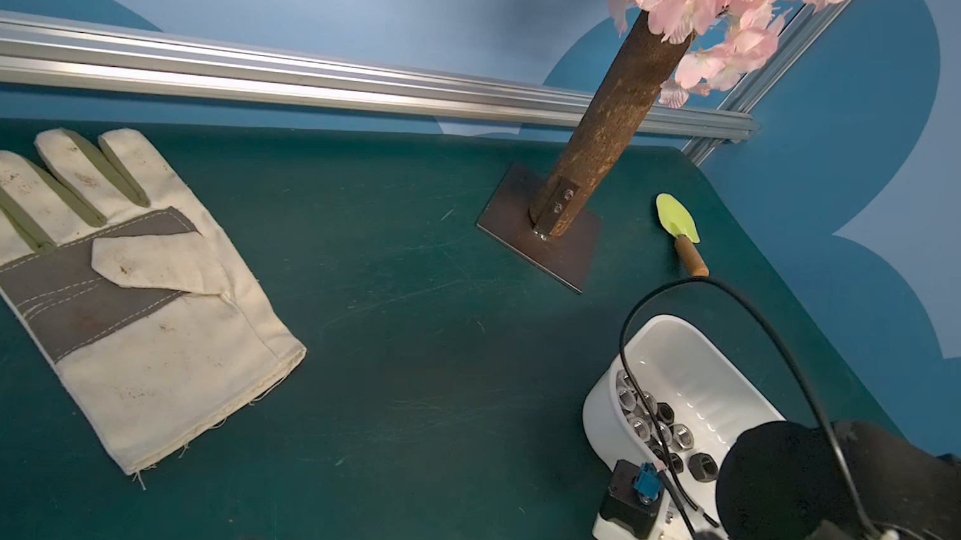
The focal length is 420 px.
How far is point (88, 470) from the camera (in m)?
0.243
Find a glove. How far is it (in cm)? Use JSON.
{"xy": [117, 271], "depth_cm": 29.5}
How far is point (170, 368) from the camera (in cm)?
28.2
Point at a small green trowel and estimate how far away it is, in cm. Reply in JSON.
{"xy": [673, 216], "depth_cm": 60.9}
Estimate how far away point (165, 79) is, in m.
0.321
